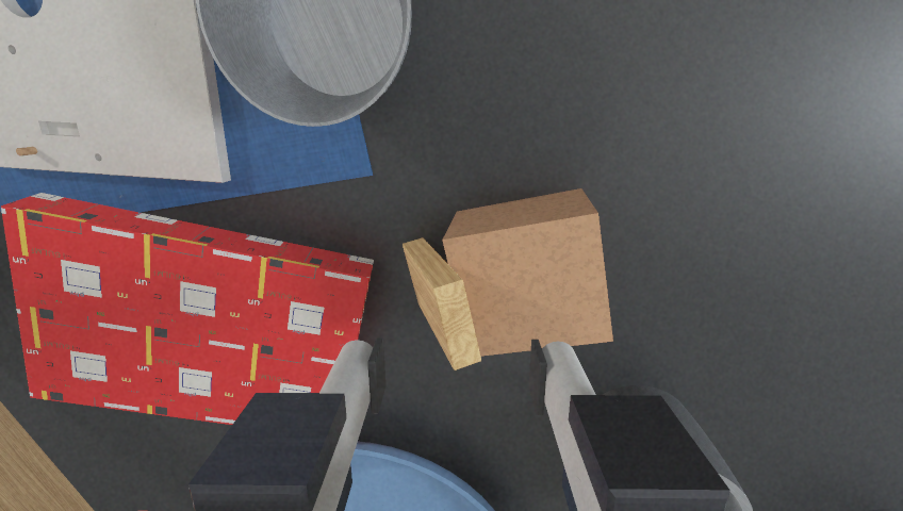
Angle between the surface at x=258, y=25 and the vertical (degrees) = 21 deg
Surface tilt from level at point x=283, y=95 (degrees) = 72 deg
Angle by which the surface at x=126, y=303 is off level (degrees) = 12 deg
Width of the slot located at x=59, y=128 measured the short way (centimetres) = 0.8 cm
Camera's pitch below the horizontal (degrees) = 68 deg
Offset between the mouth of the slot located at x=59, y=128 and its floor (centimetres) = 0.5 cm
